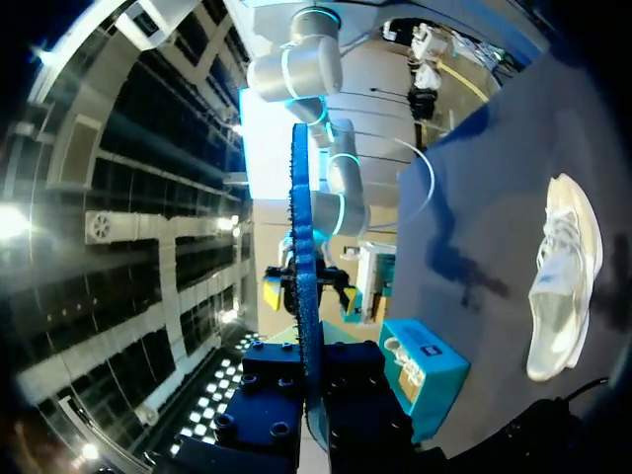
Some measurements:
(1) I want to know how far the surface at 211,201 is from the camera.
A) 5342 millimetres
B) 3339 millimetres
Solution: A
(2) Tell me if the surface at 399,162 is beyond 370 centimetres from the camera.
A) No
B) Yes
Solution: A
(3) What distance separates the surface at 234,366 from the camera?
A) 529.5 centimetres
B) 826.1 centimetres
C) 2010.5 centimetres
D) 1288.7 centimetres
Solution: A
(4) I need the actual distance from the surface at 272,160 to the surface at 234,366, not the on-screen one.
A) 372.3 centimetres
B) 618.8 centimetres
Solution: B
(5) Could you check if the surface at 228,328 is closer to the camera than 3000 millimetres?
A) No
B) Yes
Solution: A
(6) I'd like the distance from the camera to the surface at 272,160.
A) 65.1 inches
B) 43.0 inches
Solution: A
